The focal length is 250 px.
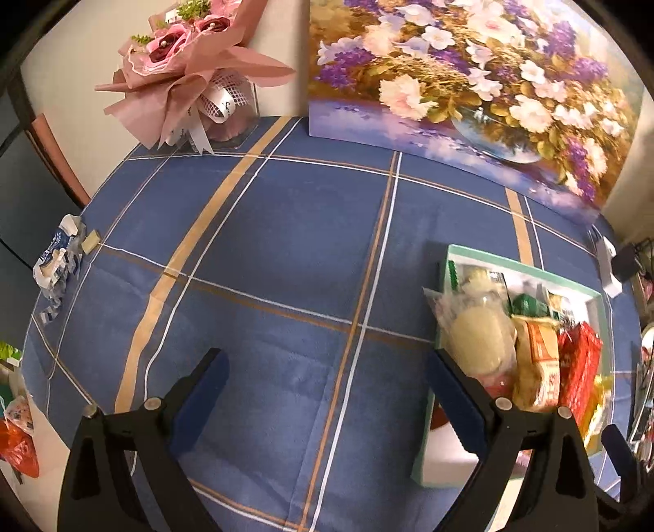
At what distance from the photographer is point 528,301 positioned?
8.07 inches

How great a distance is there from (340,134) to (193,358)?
0.388 metres

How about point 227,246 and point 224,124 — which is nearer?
point 227,246

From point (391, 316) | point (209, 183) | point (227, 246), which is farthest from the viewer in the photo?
point (209, 183)

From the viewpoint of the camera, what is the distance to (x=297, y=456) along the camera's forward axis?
17.8 centimetres

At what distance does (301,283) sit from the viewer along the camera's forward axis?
0.839 feet

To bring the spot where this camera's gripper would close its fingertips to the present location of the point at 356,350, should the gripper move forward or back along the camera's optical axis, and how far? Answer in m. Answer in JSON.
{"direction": "forward", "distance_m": 0.092}

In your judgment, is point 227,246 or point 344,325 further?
point 227,246

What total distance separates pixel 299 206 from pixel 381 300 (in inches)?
6.17

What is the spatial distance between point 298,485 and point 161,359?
7.33 inches

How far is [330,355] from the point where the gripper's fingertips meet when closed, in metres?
0.097

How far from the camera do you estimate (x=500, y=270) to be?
24.3cm

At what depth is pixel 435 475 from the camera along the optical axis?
160 mm

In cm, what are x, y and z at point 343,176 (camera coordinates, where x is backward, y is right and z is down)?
(-33.1, 2.4, -14.5)

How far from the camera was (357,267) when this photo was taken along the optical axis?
0.263 meters

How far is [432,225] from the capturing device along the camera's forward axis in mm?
288

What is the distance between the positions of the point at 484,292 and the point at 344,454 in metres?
0.184

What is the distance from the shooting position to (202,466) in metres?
0.168

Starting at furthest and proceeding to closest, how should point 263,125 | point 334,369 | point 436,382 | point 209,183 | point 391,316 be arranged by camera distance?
point 263,125
point 209,183
point 391,316
point 334,369
point 436,382

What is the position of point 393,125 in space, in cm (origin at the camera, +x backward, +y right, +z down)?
(-32.9, 10.5, -24.3)

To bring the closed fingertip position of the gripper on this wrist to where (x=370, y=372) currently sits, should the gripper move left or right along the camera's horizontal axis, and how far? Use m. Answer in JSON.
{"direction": "right", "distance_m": 0.040}

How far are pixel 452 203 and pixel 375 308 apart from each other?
0.196 m

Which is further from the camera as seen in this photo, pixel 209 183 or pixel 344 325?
pixel 209 183

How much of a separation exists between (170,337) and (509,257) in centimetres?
41.9

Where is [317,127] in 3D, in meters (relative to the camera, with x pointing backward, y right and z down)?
(-0.369, -0.015, -0.259)

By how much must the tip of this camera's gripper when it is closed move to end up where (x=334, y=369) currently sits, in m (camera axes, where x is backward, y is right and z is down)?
(-0.085, 0.007, 0.044)

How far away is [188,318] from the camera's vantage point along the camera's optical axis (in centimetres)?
24.0
